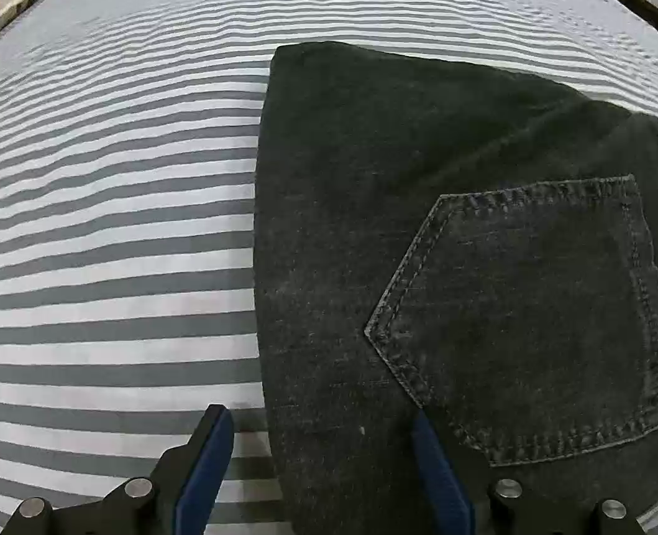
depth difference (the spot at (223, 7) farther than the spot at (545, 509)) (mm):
232
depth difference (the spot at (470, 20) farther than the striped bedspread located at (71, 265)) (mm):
147
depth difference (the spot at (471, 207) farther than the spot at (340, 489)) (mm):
47
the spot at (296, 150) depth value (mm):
158
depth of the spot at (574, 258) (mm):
137
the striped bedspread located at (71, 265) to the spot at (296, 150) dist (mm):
111
